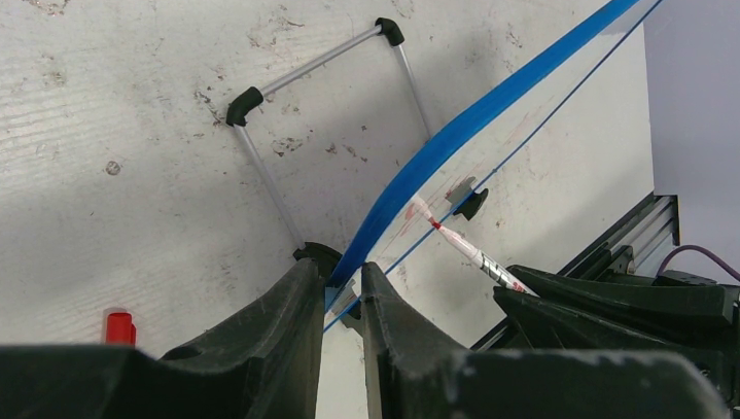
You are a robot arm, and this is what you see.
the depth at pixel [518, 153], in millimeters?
That's 459 mm.
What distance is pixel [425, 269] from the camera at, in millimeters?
Pixel [425, 269] sits about 373 mm away.
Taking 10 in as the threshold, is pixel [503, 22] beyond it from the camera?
Yes.
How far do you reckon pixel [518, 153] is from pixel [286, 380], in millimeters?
Just about 425 mm.
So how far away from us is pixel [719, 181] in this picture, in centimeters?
I'd estimate 72 cm.
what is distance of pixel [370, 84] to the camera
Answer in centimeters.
32 cm.
